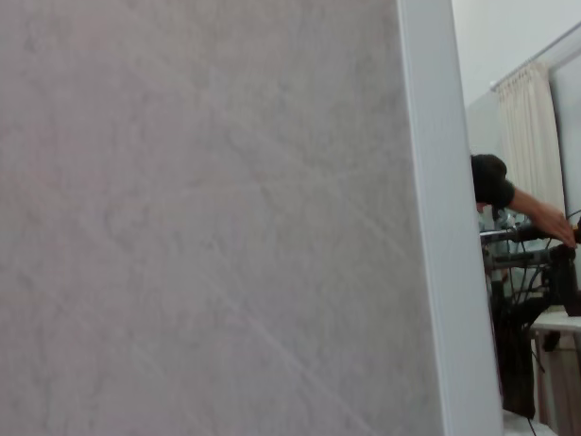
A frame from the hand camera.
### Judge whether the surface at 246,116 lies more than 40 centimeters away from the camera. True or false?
True

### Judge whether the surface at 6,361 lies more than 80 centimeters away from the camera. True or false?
False

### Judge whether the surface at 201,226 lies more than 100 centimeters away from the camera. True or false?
False

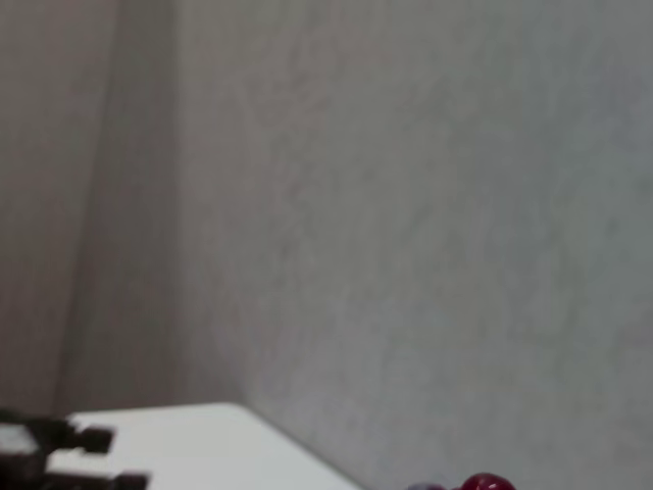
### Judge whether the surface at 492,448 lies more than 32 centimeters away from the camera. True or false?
True

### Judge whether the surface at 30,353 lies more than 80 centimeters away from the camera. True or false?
True

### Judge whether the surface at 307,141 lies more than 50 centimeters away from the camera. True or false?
True

